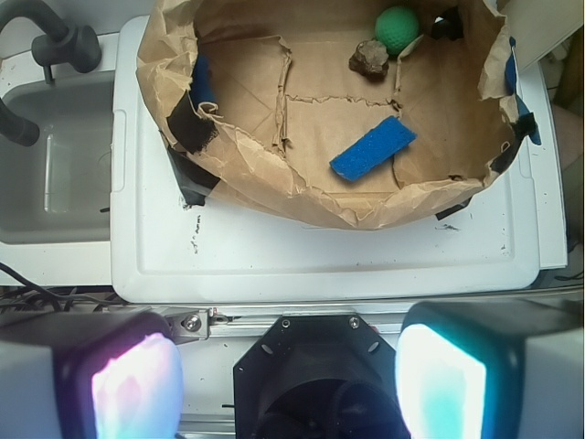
How far from the camera would you say the faucet is? (in cm) No need to be exact. Just the number.
27
Which of the grey sink and the bag is at the front, depth-wise?
bag
How distant is the grey sink near (55, 174) from the ball near (397, 28)? (in cm) No need to be exact. Just the number.
41
How much jaw opening does the rock require? (in cm) No need to be exact. Just the number.
3
